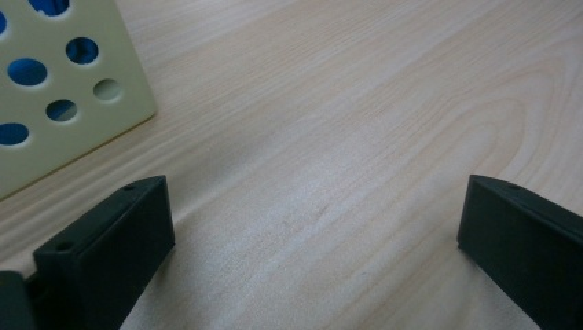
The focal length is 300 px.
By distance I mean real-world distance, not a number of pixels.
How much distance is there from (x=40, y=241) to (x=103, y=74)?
0.057m

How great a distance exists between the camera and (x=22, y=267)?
88 millimetres

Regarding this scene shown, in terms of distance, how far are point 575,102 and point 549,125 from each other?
0.075ft

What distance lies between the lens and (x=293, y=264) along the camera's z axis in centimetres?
9.2

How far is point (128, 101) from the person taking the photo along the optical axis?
0.361 feet

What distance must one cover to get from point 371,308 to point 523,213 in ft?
0.150

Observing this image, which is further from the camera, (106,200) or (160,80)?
(160,80)

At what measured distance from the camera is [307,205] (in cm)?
10.3

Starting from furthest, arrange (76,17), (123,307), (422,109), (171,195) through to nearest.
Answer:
(422,109) → (171,195) → (76,17) → (123,307)

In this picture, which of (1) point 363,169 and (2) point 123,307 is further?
(1) point 363,169

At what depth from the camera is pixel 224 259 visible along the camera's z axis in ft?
0.304

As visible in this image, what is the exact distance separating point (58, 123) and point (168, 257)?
0.188 feet

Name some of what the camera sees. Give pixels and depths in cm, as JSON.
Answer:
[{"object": "basket wall", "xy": [62, 117], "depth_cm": 9.8}]

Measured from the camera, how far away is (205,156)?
11.4 cm

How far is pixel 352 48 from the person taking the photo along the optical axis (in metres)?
0.153

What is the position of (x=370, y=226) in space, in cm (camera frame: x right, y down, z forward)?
(2.6, 2.0, 9.9)

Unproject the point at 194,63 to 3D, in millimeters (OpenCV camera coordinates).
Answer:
(-47, -50, 145)

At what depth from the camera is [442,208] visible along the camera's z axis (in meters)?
0.103
